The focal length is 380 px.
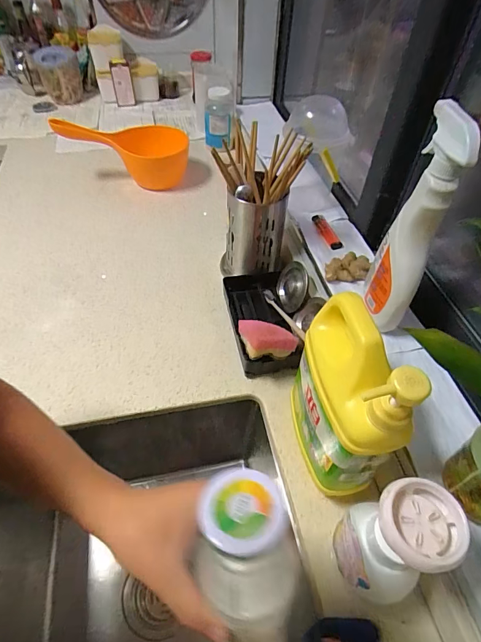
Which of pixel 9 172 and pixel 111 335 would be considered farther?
pixel 9 172

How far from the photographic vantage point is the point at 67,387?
0.54m

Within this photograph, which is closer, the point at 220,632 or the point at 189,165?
the point at 220,632

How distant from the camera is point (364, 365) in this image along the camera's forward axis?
0.33 m

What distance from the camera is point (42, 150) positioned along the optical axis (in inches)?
39.64

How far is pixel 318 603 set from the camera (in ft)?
1.34

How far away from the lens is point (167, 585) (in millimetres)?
242

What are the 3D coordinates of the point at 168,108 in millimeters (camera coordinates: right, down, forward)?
(-221, -651, 1163)

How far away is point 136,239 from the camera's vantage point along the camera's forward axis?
30.88 inches

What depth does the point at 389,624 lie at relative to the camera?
0.38 metres

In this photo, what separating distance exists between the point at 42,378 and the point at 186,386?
0.685 feet

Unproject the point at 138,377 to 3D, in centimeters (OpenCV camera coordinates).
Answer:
(-15.1, 8.3, 56.1)

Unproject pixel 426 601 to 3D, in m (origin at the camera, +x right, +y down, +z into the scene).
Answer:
(0.193, 0.292, 0.393)

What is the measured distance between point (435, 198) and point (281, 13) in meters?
0.82

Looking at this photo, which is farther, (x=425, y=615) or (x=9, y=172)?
(x=9, y=172)

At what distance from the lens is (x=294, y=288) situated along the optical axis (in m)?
0.63

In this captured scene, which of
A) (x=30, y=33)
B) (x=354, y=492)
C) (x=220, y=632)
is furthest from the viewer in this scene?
(x=30, y=33)

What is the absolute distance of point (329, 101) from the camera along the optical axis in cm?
62.7

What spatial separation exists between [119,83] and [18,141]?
338 millimetres

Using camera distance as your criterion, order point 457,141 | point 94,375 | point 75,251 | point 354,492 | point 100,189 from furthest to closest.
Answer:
1. point 100,189
2. point 75,251
3. point 94,375
4. point 354,492
5. point 457,141

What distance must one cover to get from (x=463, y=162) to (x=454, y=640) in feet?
1.46

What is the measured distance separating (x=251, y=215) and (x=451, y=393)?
1.237 feet

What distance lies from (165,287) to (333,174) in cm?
36.8
